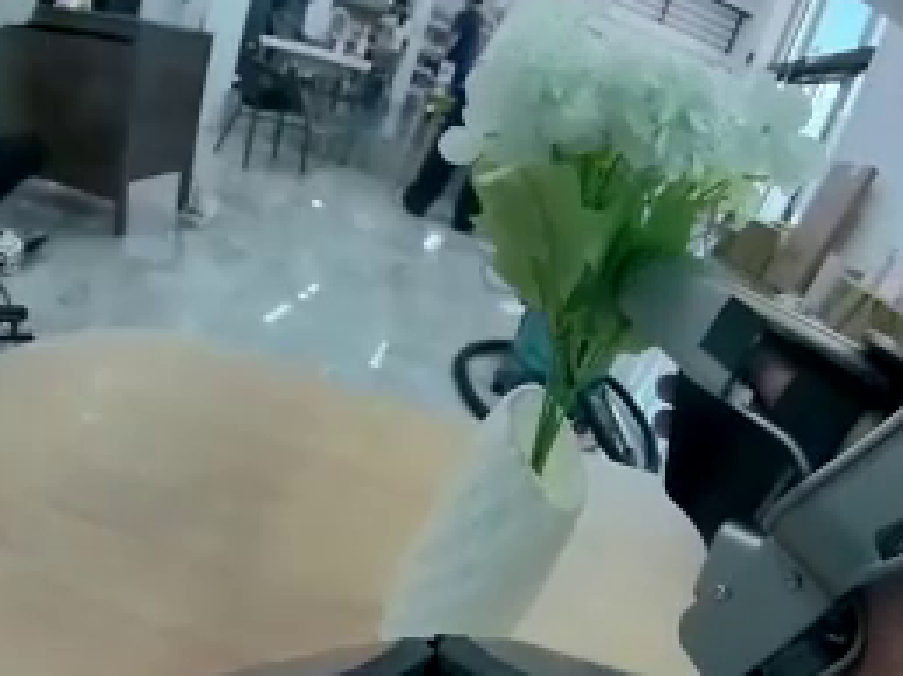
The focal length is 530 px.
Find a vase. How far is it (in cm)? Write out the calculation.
Position in the image: (474, 576)
Endpoints: (439, 500), (553, 561)
Size in the image = √((553 − 439)² + (561 − 500)²) = 129 px
Real size ≈ 5.6 cm
Distance = focal length × real size ÷ size in the image = 530 × 5.6 ÷ 129 = 23.0 cm
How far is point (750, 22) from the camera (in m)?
5.112
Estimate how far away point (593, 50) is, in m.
0.169
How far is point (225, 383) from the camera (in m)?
0.507
